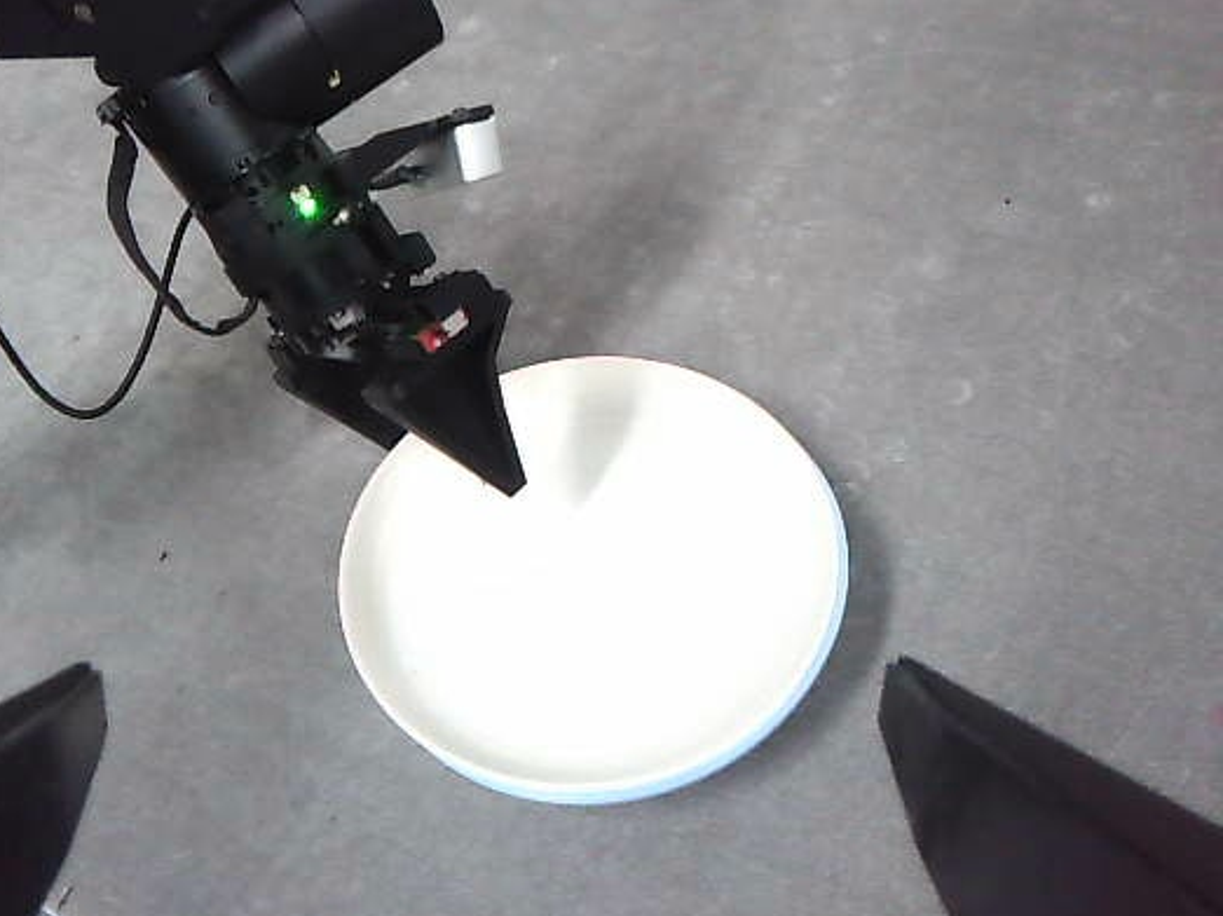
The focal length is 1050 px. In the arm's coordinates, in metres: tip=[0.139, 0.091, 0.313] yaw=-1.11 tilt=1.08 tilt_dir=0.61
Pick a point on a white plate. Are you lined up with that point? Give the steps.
White plate: pixel (615, 589)
Going straight down, the gripper lands: below the image
Gap right in the image ≈ -0.019 m
Gap up in the image ≈ 0.182 m
Image right, in the arm's axes = (cos(yaw), sin(yaw)) = (cos(-1.11), sin(-1.11)) = (0.445, -0.896)
Image up, in the arm's axes = (-sin(yaw), cos(yaw)) = (0.896, 0.445)
Move = gap right × image right + gap up × image up = -0.019 × (0.445, -0.896) + 0.182 × (0.896, 0.445) = (0.155, 0.098) m
Goal = tip + move = (0.139, 0.091) + (0.155, 0.098) = (0.294, 0.189) m
Length of the move = √(0.155² + 0.098²) = 0.183 m
Lined up (within 0.02 m)? 0.183 ≥ 0.02, so no
